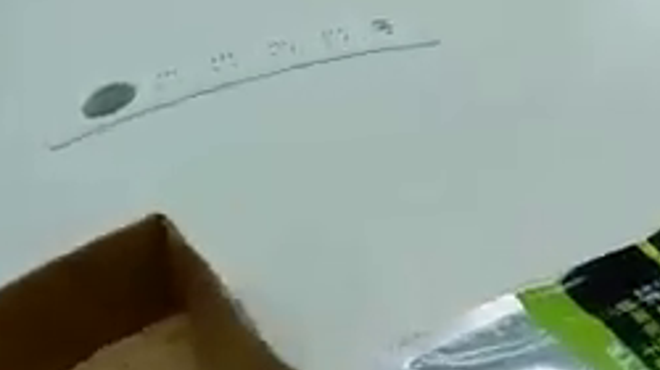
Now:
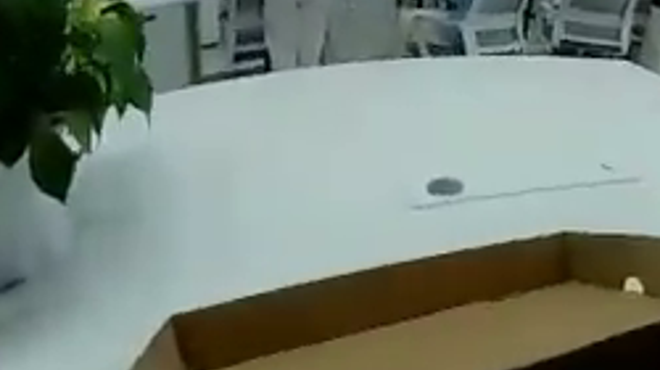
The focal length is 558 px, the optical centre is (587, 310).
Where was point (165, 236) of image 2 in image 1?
out of view
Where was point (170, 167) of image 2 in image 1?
out of view
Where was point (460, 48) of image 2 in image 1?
out of view
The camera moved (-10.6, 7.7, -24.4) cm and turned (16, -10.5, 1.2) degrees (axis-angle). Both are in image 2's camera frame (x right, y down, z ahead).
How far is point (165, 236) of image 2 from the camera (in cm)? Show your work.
Match in image 1: out of view, so can't triangulate
Depth by eye ≈ 41.4 cm
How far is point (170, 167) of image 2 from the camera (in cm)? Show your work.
Match in image 1: out of view, so can't triangulate
Depth by eye ≈ 51.7 cm
